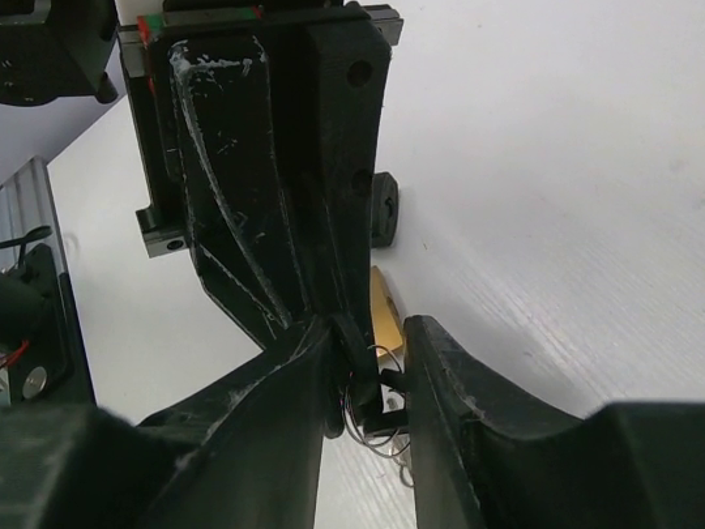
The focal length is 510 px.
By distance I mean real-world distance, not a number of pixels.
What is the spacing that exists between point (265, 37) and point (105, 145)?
60.7 cm

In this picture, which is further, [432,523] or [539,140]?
[539,140]

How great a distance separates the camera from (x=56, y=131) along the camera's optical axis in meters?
0.714

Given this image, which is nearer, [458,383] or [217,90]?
[458,383]

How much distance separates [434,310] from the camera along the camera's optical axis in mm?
342

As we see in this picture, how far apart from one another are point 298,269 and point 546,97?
30.9cm

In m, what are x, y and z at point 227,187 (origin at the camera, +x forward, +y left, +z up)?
(0.131, 0.032, 0.020)

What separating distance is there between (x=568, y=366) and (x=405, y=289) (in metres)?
0.119

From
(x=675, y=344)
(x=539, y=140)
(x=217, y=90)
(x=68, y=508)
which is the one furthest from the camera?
(x=539, y=140)

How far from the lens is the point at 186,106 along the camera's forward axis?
119mm

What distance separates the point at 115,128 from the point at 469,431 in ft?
2.297

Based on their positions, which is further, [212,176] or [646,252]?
[646,252]

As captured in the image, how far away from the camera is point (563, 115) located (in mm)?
364

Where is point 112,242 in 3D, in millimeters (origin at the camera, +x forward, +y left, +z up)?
(546, 251, 23)

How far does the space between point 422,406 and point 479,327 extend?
23.4cm

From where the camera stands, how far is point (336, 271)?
153mm

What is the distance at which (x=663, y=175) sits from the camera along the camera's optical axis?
12.25 inches

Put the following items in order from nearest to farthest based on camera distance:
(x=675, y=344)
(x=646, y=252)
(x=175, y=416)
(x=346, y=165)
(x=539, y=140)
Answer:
1. (x=175, y=416)
2. (x=346, y=165)
3. (x=675, y=344)
4. (x=646, y=252)
5. (x=539, y=140)

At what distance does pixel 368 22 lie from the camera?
0.131 metres

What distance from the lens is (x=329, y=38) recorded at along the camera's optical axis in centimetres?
12.5

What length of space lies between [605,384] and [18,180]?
758mm

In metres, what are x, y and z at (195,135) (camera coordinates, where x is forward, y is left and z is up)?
(0.123, 0.037, 0.031)

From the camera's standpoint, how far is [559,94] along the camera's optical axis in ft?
1.226
